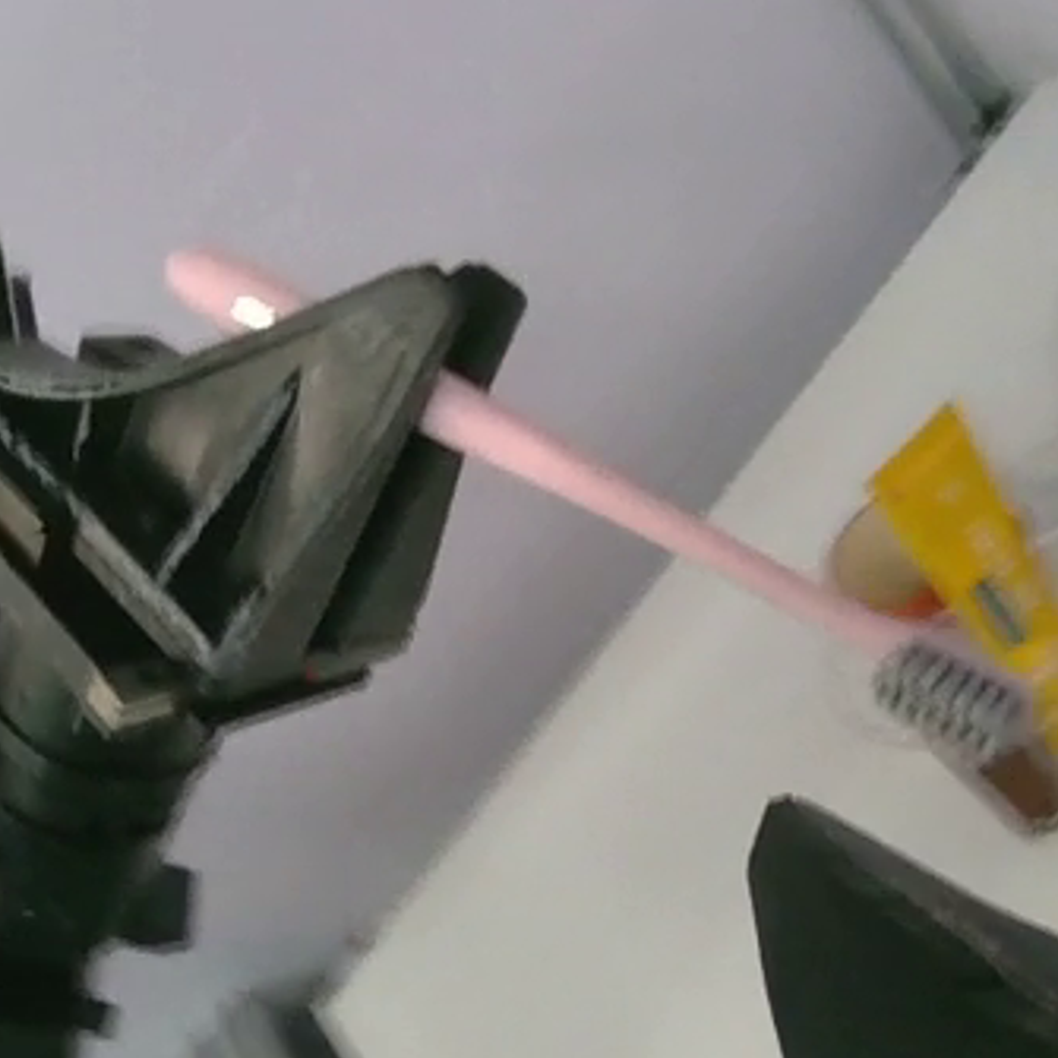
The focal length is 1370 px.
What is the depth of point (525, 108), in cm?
75.7
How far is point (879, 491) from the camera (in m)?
0.473
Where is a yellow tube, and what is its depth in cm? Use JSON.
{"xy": [958, 525], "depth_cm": 48.2}
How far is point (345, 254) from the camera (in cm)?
74.9
